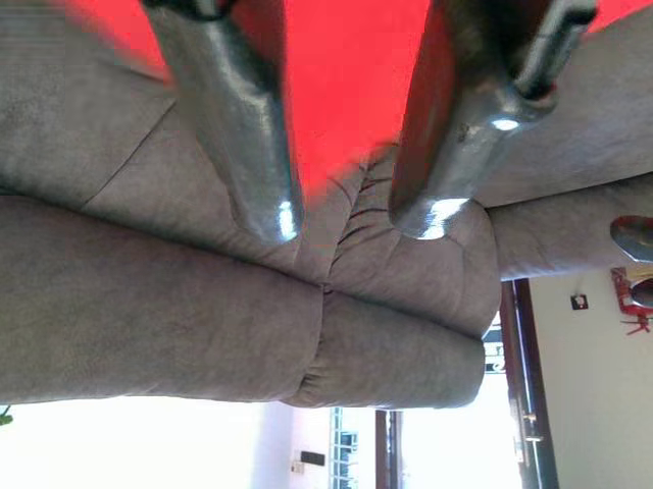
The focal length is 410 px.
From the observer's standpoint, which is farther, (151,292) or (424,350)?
(424,350)

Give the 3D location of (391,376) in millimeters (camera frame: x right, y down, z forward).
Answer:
(119, 255, 768)

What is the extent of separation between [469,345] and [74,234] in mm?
796

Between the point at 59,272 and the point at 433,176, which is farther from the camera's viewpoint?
the point at 59,272

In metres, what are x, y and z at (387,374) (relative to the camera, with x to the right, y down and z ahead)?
(0.109, 0.248, 0.756)

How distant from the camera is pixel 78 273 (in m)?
0.438

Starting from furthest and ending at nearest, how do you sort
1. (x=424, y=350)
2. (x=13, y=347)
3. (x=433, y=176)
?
(x=424, y=350) → (x=13, y=347) → (x=433, y=176)

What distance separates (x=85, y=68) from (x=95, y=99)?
0.100 feet

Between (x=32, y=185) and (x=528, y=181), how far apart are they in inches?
34.12

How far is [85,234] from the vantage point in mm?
459

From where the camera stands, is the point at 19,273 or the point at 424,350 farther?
the point at 424,350

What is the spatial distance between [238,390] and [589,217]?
0.807 m

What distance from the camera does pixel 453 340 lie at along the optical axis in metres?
0.897

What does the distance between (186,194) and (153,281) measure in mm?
113

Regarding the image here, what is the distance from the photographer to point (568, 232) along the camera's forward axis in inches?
35.50

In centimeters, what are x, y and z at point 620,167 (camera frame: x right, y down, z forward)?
(62.0, -15.2, 87.0)

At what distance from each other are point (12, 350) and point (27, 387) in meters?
0.045

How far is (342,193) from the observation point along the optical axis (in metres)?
0.697

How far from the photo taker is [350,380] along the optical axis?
0.717 metres

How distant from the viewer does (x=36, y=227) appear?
1.417ft

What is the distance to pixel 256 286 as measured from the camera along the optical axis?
23.96 inches

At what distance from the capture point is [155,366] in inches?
19.44

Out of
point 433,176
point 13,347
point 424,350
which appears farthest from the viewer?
point 424,350
